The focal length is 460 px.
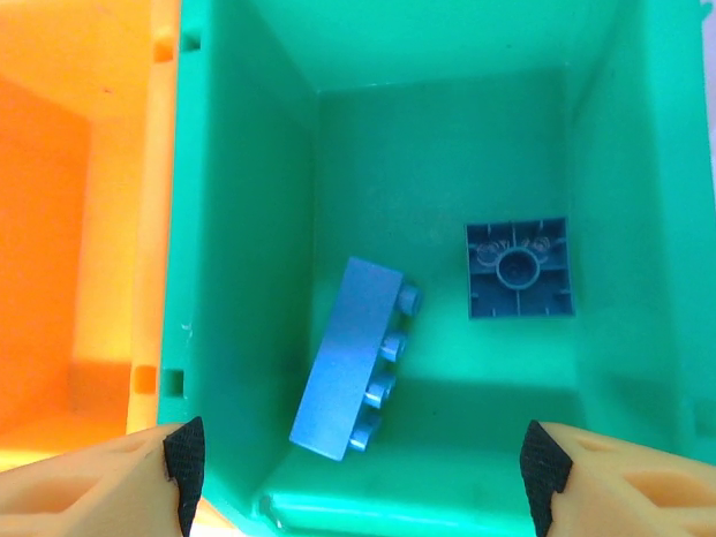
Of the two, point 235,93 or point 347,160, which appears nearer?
point 235,93

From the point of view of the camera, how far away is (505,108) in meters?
0.17

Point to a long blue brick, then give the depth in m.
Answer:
[347,356], 0.144 m

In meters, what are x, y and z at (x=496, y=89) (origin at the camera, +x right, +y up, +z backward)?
(0.053, 0.068, -0.173)

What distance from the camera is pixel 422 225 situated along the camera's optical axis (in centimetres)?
17.5

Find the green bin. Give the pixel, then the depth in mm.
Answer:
[254,166], 138 mm

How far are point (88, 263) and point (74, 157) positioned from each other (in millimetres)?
52

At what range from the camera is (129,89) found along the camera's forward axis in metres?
0.19

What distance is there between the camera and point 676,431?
0.08 m

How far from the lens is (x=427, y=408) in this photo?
0.17 metres

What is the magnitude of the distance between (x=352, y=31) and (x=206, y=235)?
0.09m

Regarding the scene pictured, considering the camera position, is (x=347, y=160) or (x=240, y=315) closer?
(x=240, y=315)

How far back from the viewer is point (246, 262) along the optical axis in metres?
0.13

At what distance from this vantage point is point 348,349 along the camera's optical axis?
144 millimetres

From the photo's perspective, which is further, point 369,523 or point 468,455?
point 468,455

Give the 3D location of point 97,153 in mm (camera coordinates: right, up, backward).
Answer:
(-128, 56, -222)

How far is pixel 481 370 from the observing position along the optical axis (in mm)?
163

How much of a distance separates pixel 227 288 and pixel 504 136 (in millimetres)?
116

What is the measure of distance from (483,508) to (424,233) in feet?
0.31
